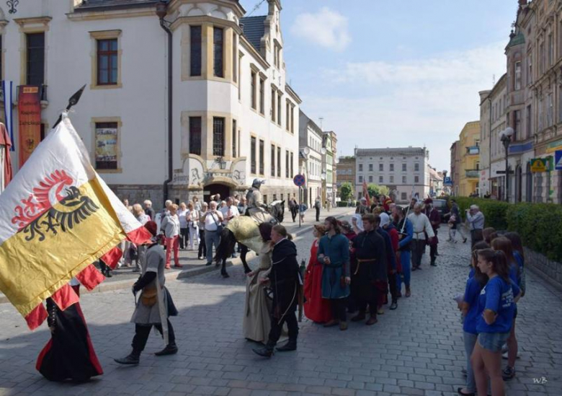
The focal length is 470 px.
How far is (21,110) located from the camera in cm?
2420

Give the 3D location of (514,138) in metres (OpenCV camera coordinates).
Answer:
(17.92, -4.53, 36.34)

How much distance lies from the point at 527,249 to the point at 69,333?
12089 mm

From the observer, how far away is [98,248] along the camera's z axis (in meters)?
4.93

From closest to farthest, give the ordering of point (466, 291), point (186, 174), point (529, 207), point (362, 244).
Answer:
point (466, 291) → point (362, 244) → point (529, 207) → point (186, 174)

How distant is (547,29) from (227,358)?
29851mm

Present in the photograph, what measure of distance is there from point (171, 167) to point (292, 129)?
1926 cm

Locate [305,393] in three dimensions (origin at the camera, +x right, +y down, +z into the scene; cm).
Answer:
(26, 207, 503)

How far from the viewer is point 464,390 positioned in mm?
4977

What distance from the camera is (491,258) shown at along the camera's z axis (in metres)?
4.37

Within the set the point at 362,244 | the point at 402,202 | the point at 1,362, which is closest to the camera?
the point at 1,362

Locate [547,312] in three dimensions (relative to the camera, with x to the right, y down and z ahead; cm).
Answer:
(468, 201, 834)

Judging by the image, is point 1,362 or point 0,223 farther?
point 1,362

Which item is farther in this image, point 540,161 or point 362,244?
point 540,161

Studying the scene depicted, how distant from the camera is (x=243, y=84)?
87.2 ft

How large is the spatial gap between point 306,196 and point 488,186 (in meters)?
19.2

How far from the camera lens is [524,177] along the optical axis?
34.8 meters

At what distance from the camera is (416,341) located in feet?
22.2

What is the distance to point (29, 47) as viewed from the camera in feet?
81.6

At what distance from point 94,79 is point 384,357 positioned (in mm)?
22631

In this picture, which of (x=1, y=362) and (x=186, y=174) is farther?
(x=186, y=174)

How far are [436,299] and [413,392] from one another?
4595mm

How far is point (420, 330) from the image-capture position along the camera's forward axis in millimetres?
7281
